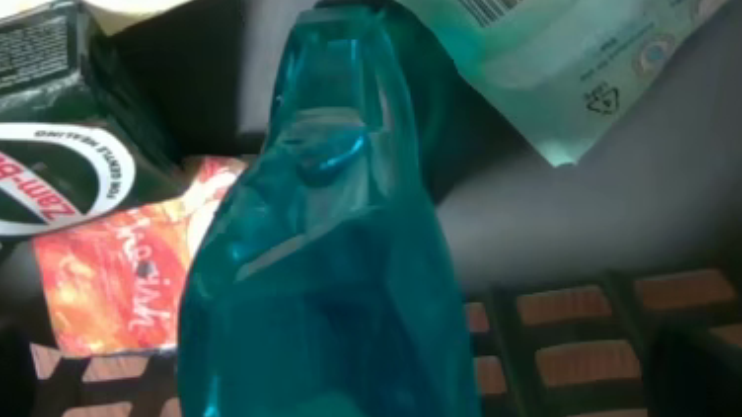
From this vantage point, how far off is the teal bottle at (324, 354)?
around 7.2 cm
